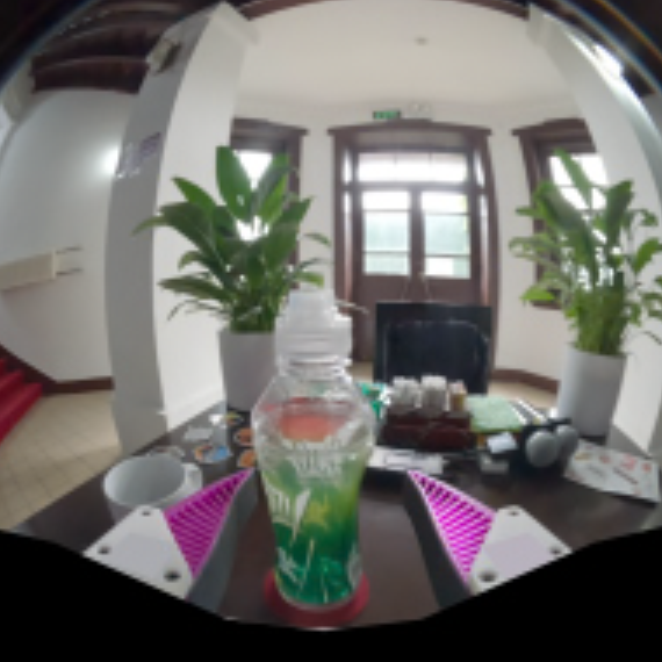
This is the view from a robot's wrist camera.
Operator: Which is nearer to us in this shot, point <175, 416> or point <102, 224>?
Robot: point <175, 416>
Operator: Distance of point <381, 158> from the lens? Roughly is fine.
Robot: 3.4 m
Operator: What's farther from the viewpoint: point <381, 252> or point <155, 203>?
Robot: point <381, 252>
Operator: So how far away from us is point <252, 325> in this picture? Roughly is fine.
Robot: 0.6 m
Operator: What's the depth to point <175, 116>? Roughly is fine.
Robot: 1.0 m
